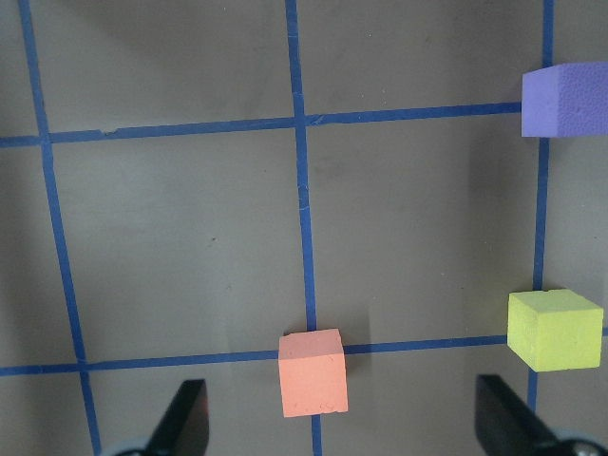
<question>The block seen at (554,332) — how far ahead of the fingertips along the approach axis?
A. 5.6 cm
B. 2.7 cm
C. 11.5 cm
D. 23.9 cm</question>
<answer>D.</answer>
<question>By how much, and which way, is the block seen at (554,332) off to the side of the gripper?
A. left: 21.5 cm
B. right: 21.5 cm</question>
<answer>B.</answer>
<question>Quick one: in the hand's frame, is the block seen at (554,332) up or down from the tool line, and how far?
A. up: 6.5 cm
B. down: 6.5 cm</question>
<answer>B.</answer>
